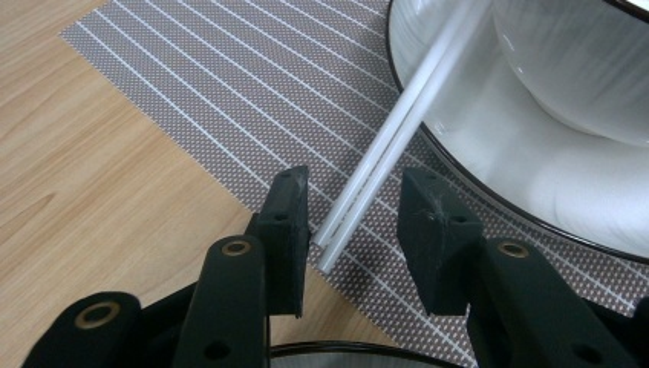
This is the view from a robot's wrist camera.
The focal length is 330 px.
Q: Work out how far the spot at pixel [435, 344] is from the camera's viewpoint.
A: 11.3 centimeters
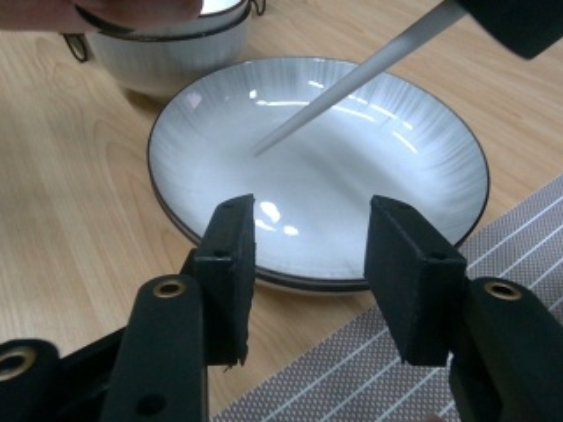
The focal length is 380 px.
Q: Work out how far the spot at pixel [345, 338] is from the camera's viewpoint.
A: 17.4 centimeters
